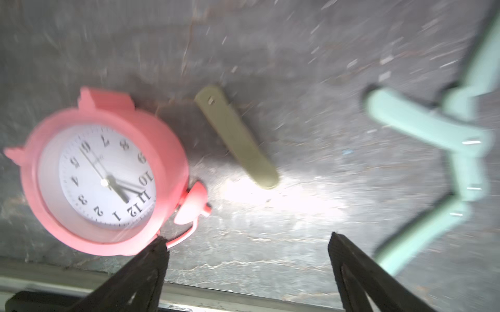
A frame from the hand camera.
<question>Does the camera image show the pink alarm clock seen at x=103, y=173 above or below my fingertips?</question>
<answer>above</answer>
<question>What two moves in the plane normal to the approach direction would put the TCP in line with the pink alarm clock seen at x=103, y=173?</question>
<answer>left: 12 centimetres / up: 1 centimetre</answer>
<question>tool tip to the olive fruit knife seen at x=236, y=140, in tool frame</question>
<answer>left: 1 centimetre / up: 3 centimetres / forward: 8 centimetres</answer>
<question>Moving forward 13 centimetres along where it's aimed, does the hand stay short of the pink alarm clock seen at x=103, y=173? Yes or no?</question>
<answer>no</answer>
